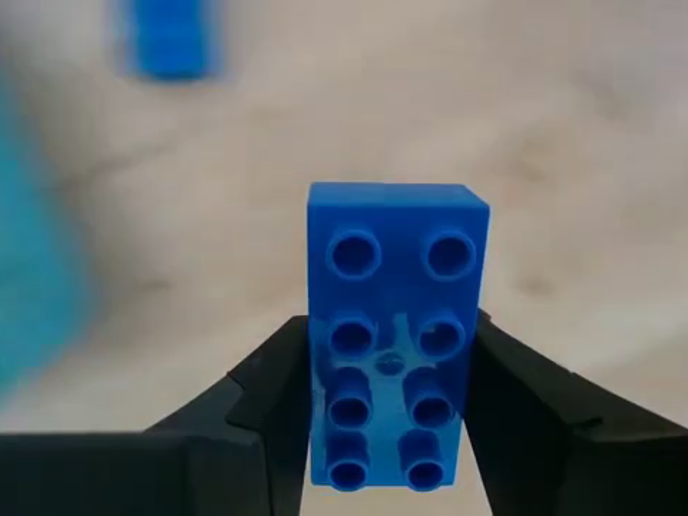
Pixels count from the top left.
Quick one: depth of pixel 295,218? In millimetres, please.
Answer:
approximately 228 mm
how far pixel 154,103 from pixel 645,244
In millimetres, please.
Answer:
approximately 252 mm
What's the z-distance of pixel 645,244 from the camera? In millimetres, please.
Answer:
approximately 232 mm
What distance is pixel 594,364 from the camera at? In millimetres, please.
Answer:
approximately 237 mm
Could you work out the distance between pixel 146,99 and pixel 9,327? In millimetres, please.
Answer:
approximately 133 mm
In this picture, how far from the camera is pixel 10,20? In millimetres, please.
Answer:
approximately 218 mm
